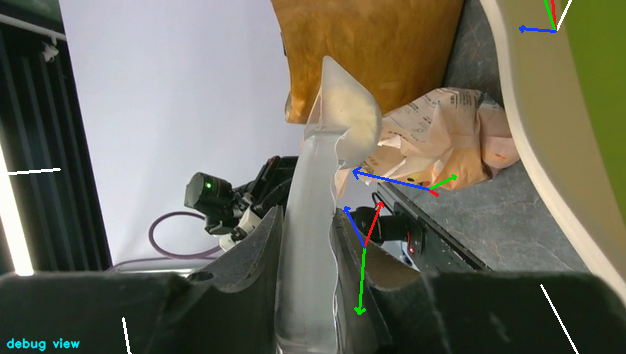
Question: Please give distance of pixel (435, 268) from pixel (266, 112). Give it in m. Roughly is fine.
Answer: 0.66

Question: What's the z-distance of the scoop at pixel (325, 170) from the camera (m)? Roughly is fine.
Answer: 0.15

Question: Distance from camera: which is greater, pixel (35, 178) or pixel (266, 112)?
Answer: pixel (35, 178)

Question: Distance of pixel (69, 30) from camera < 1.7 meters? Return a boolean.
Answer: True

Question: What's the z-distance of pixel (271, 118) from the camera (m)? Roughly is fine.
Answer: 1.00

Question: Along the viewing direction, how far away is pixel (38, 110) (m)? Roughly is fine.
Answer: 2.10

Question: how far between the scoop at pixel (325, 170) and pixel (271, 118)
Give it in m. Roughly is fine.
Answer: 0.88

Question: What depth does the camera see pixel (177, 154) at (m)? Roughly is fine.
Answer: 1.01

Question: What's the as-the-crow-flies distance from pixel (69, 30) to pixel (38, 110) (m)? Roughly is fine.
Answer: 1.64

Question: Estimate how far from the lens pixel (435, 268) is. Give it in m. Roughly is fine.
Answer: 0.62

